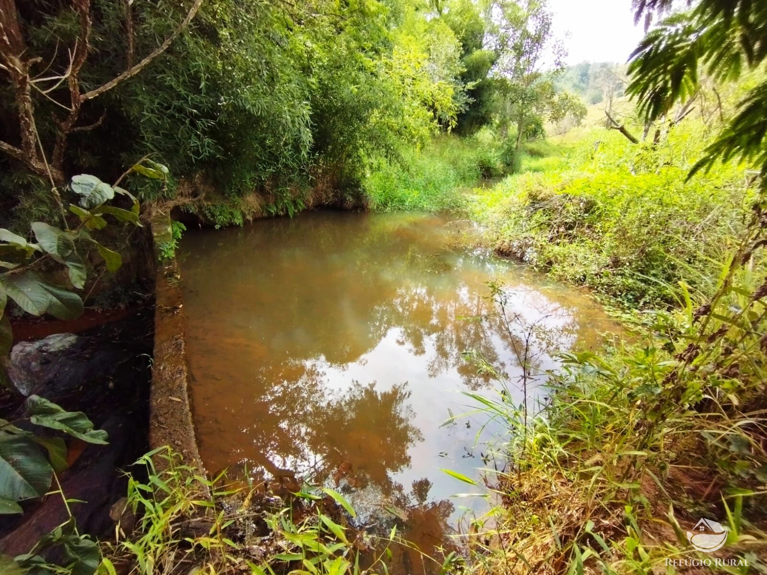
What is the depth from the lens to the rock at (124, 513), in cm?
132.2
